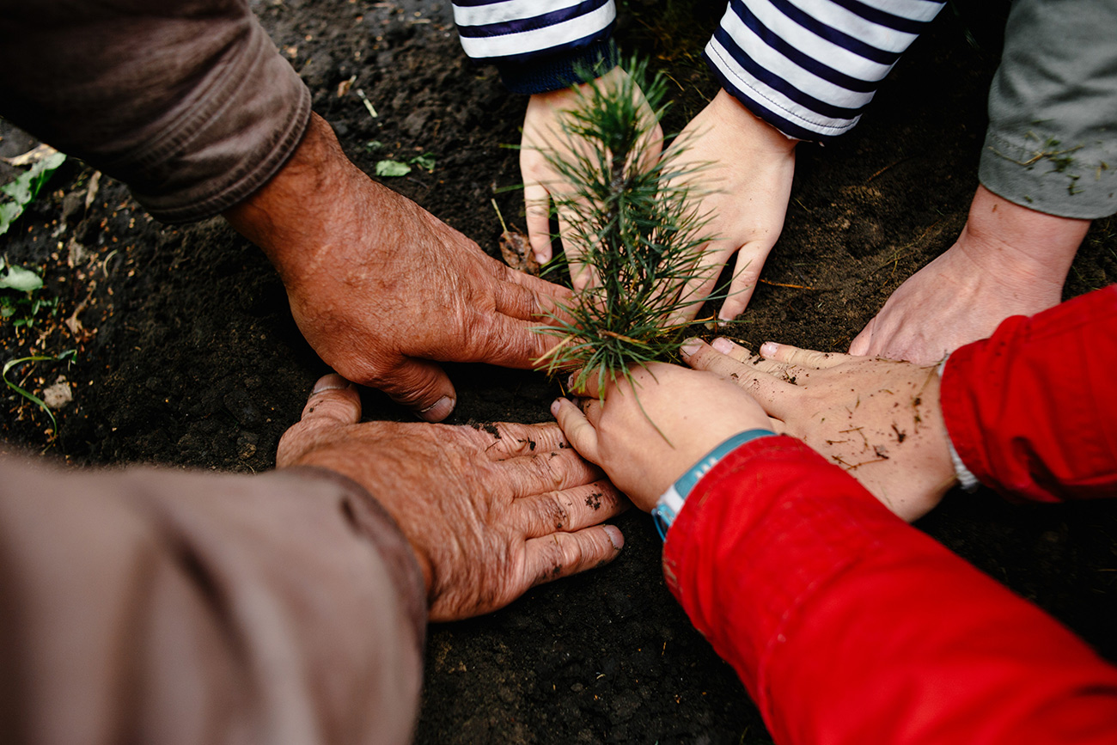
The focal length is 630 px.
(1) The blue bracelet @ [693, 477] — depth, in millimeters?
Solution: Around 253 millimeters
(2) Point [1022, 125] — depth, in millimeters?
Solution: Around 291 millimeters
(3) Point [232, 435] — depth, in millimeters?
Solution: Around 340 millimeters
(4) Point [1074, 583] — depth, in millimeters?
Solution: Around 278 millimeters
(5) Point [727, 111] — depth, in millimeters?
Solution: Around 352 millimeters
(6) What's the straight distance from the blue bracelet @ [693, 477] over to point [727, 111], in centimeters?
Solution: Around 22 centimeters
